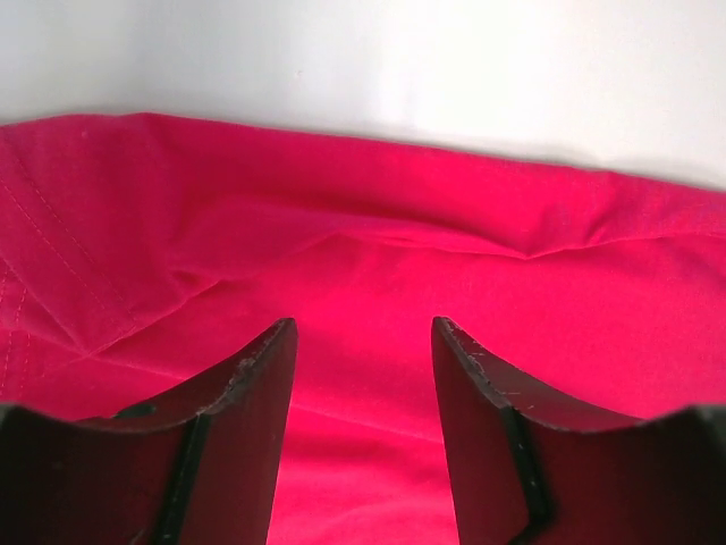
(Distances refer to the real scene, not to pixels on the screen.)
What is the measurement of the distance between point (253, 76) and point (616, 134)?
0.549 feet

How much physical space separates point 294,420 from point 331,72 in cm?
15.2

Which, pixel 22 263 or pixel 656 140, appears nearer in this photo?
pixel 22 263

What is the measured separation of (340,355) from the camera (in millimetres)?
199

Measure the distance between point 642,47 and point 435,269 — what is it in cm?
13.8

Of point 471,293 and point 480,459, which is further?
point 471,293

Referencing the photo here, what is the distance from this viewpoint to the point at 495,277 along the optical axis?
0.702ft

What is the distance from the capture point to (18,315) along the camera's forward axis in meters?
0.155

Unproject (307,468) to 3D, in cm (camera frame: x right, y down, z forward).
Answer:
(-2.9, 9.5, 21.7)

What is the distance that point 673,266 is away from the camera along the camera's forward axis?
23.3cm

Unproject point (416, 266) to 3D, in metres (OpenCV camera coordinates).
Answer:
(0.023, -0.004, 0.202)

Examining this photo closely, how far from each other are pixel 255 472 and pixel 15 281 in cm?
11.8

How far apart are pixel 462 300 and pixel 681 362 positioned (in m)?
0.150

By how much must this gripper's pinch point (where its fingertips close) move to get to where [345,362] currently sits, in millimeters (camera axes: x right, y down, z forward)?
(-8, 21, 51)

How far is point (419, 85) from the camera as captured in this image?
17.8cm

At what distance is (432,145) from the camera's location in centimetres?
18.7

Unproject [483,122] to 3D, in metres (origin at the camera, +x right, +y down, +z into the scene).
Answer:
(0.050, -0.066, 0.189)

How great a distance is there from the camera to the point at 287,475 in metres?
0.215

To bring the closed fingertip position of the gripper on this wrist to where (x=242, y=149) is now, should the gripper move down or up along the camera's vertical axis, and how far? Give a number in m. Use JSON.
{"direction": "up", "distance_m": 0.064}

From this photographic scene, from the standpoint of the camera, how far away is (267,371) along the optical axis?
106 mm

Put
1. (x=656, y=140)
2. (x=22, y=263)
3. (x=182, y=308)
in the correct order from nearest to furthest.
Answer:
1. (x=22, y=263)
2. (x=182, y=308)
3. (x=656, y=140)

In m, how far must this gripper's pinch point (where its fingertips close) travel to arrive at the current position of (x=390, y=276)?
0.053

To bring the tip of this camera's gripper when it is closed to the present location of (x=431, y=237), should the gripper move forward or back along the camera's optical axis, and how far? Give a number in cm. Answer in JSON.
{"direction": "forward", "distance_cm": 4.7}

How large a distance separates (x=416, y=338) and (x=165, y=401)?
0.464 feet

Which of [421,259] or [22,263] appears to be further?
[421,259]

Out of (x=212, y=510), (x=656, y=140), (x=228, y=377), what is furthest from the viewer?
(x=656, y=140)

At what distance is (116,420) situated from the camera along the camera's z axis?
6.7 centimetres
